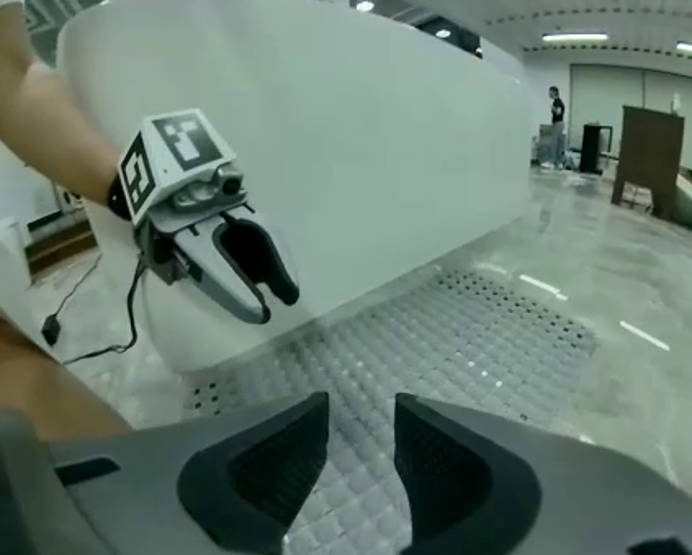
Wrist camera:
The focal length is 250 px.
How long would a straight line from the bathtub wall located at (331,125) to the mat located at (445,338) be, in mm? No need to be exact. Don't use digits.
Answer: four hundred thirty millimetres
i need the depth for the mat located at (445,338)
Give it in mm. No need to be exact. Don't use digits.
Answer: four hundred seventeen millimetres
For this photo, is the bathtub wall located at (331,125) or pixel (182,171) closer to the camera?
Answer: pixel (182,171)
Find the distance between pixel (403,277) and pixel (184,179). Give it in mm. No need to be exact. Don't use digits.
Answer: five hundred forty millimetres
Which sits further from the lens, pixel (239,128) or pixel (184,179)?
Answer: pixel (239,128)
